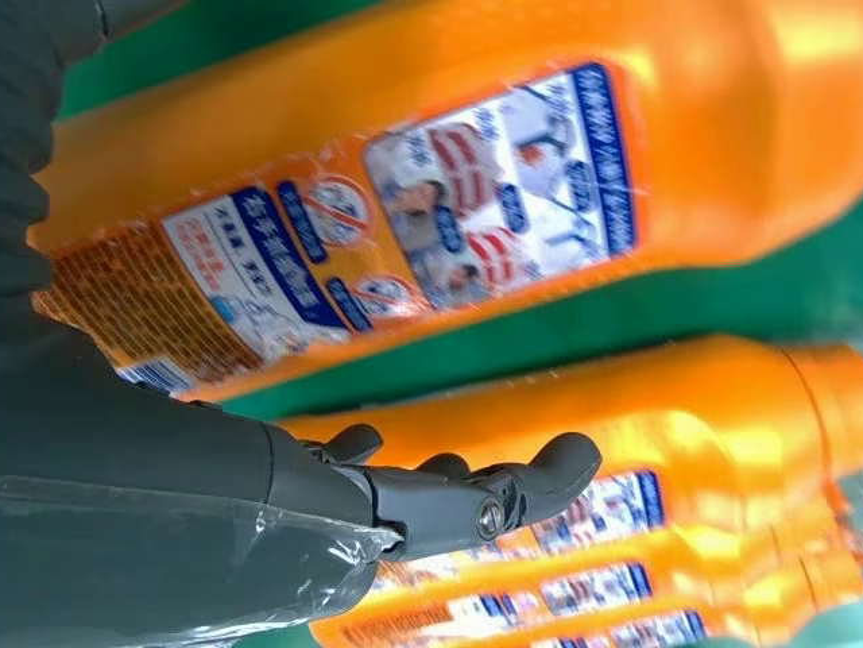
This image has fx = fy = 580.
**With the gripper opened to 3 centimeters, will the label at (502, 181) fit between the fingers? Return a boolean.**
false

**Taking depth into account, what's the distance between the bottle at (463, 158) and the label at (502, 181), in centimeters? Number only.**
1.1

